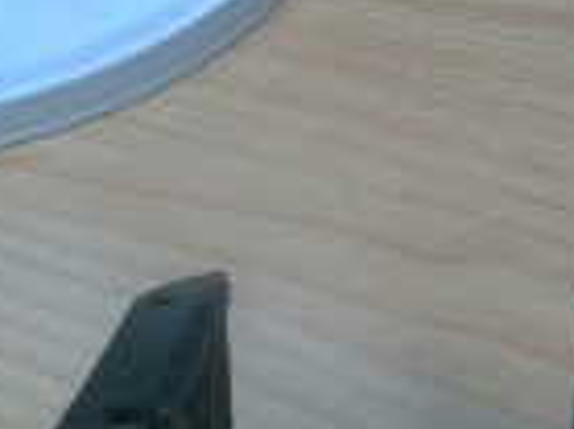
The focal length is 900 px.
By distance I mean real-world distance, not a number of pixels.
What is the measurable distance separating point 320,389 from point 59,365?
5.0 centimetres

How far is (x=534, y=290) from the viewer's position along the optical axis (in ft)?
0.570

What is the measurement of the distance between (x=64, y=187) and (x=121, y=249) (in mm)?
23

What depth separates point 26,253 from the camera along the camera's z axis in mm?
190

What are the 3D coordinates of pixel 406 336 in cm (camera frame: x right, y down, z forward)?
(2.3, 2.3, 17.0)

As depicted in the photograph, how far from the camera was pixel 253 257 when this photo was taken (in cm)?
18.5

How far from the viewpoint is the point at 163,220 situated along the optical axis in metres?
0.193

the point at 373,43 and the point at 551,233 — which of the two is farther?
the point at 373,43

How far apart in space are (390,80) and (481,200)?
0.041 m

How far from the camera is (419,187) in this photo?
0.193 meters

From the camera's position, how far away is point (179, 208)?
0.194 metres

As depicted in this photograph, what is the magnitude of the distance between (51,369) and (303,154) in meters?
0.071

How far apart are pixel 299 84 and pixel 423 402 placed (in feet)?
0.288

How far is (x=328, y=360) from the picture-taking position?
16.8 cm

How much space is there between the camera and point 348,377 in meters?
0.165

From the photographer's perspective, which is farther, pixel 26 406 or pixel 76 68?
pixel 76 68

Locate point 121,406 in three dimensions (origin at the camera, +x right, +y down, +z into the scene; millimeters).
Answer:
(-14, 16, 75)

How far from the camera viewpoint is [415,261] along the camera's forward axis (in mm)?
180

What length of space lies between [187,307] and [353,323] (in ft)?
0.268

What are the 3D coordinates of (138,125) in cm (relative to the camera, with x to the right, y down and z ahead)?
(-3.4, -2.0, 21.2)
